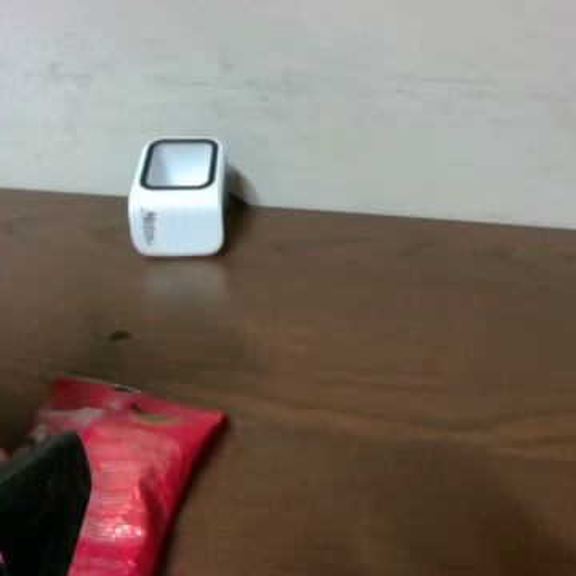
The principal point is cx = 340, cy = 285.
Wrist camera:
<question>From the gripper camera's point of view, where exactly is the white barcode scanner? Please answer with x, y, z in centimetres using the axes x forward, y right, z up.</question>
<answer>47.8, -15.1, 8.1</answer>
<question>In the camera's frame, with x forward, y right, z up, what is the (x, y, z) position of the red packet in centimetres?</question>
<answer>27.1, -10.3, -7.8</answer>
